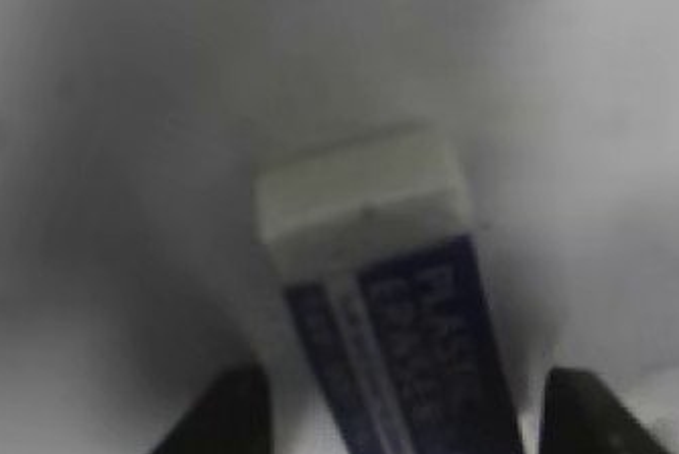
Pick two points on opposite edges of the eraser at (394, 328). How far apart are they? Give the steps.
Physical span ≈ 2.0 cm
Endpoints: (305, 354), (486, 302)
Span in pixels = √((486 − 305)² + (354 − 302)²) = 188 px
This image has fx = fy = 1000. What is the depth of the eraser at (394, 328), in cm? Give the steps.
Distance = focal length × physical span ÷ span in pixels = 1000 × 2.0 ÷ 188 = 10.6 cm
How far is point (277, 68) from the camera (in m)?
0.096
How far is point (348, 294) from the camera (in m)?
0.101
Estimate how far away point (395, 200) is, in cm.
9.9
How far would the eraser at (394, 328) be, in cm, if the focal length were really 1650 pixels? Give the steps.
Distance = focal length × physical span ÷ span in pixels = 1650 × 2.0 ÷ 188 = 17.6 cm
